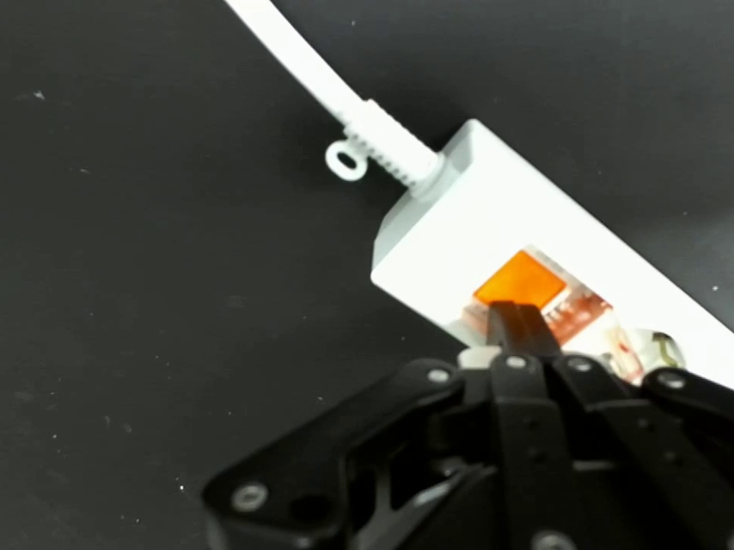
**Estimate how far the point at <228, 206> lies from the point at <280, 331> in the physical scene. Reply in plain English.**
About 0.057 meters.

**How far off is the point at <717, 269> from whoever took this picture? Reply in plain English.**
It's about 0.193 meters away.

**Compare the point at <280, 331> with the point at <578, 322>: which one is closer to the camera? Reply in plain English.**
It's the point at <578, 322>.

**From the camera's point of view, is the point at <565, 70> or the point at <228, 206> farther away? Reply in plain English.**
The point at <228, 206> is deeper.

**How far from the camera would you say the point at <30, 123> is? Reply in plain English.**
That's 0.196 meters.

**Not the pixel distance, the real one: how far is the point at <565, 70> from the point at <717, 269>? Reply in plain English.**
Estimated: 0.094 meters.

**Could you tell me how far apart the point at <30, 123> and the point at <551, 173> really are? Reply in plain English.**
Just about 0.173 meters.

